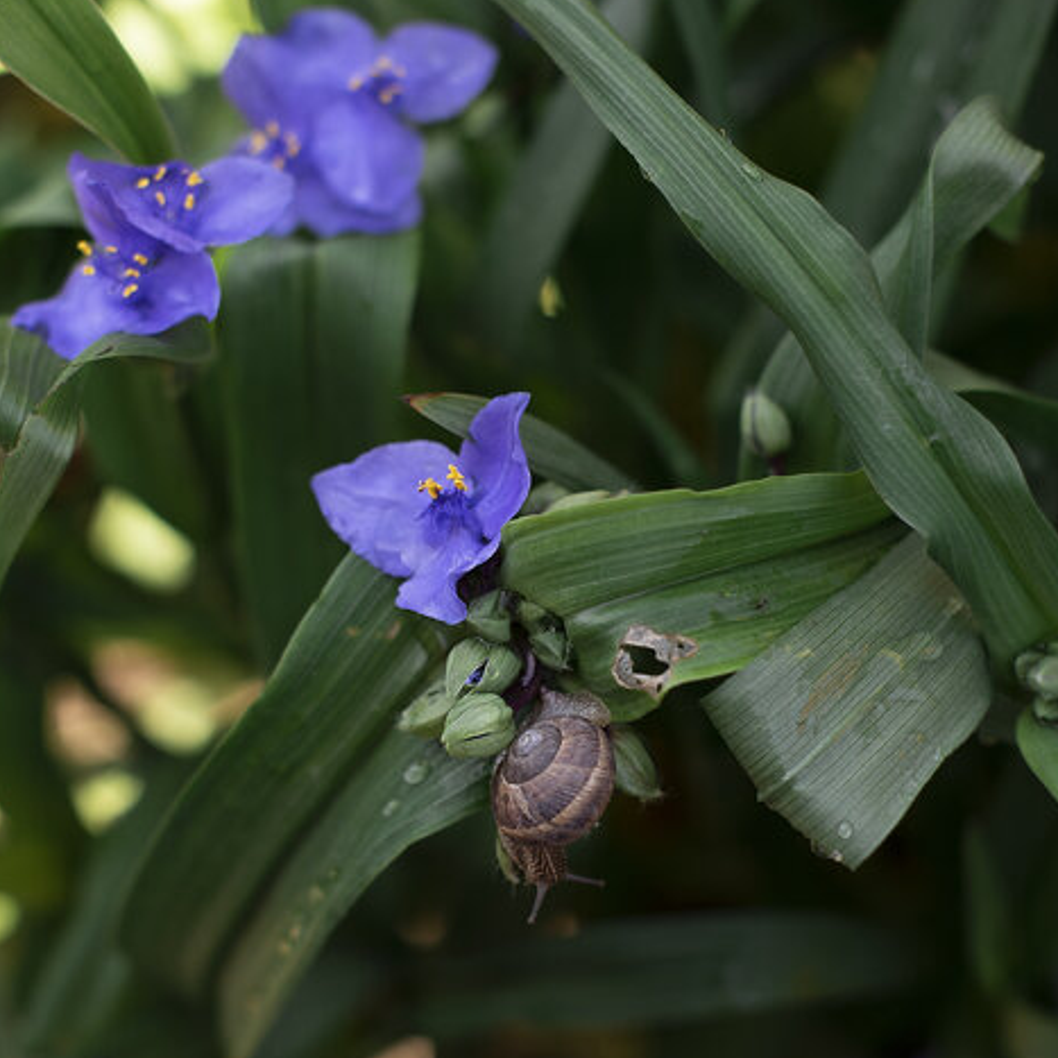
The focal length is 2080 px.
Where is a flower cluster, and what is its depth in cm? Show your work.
Pixel: (268, 177)
Opposite edges: (23, 327), (472, 32)
Size in pixels = sqrt((472 - 23)^2 + (327 - 32)^2) = 537 px
Physical size ≈ 8.5 cm
Depth = focal length * physical size / size in pixels = 2080 * 8.5 / 537 = 32.9 cm
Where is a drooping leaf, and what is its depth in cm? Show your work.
Pixel: (859, 703)
Opposite edges: (782, 814), (945, 576)
Size in pixels = sqrt((945 - 782)^2 + (814 - 576)^2) = 288 px
Physical size ≈ 3.8 cm
Depth = focal length * physical size / size in pixels = 2080 * 3.8 / 288 = 27.4 cm
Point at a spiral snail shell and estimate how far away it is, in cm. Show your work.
Pixel: (553, 785)
Opposite edges: (533, 918), (581, 694)
Size in pixels = sqrt((581 - 533)^2 + (918 - 694)^2) = 229 px
Physical size ≈ 2.8 cm
Depth = focal length * physical size / size in pixels = 2080 * 2.8 / 229 = 25.4 cm
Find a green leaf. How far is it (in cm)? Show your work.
Pixel: (664, 973)
Opposite edges: (420, 995), (905, 954)
Size in pixels = sqrt((905 - 420)^2 + (995 - 954)^2) = 487 px
Physical size ≈ 9.0 cm
Depth = focal length * physical size / size in pixels = 2080 * 9.0 / 487 = 38.4 cm
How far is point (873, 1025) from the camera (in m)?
0.458
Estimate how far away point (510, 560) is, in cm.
27.4
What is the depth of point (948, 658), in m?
0.281
